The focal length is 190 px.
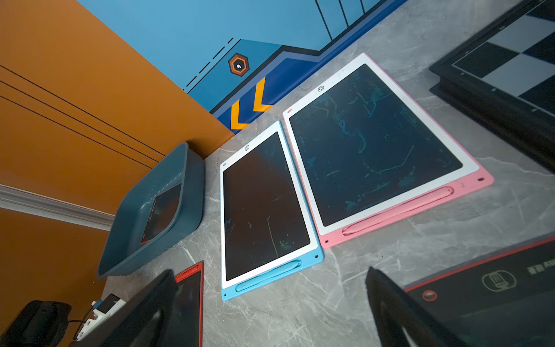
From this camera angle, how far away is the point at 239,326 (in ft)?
0.952

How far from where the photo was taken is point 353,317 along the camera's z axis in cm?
21.4

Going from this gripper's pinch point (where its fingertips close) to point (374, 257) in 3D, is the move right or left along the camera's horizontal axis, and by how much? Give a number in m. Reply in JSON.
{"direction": "right", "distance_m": 0.120}

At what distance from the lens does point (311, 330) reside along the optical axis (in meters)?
0.233

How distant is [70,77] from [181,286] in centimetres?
46.3

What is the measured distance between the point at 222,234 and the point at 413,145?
13.73 inches

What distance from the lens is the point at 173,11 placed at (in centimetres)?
35.2

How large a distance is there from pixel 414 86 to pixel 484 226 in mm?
193

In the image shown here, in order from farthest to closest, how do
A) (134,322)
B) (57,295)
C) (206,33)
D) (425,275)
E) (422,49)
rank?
(57,295) > (206,33) > (422,49) > (425,275) > (134,322)

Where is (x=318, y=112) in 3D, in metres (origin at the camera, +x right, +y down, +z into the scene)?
(0.090, -0.104, 0.375)

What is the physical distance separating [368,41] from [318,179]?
285 millimetres

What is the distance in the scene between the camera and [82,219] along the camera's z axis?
69.2cm

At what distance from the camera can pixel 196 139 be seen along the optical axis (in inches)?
22.28

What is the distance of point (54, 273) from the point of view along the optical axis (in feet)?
1.944

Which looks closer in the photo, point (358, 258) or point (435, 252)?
point (435, 252)

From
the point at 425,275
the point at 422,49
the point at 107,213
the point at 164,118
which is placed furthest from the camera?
the point at 107,213

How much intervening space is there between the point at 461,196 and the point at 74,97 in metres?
0.696

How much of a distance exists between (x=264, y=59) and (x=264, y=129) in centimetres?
14.2

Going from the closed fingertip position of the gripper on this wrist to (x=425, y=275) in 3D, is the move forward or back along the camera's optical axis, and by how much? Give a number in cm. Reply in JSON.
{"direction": "forward", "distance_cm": 9.9}

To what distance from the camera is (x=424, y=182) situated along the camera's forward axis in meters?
0.225

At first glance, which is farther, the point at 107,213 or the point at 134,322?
the point at 107,213

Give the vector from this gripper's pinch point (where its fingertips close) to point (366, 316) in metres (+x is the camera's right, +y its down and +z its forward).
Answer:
(0.102, 0.096, 0.113)

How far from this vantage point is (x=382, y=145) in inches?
10.74

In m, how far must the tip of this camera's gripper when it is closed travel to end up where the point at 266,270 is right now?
0.225

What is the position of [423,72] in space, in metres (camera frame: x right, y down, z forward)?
(0.224, -0.134, 0.286)

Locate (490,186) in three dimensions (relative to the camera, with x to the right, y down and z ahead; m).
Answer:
(0.219, 0.015, 0.194)

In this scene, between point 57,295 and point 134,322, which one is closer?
point 134,322
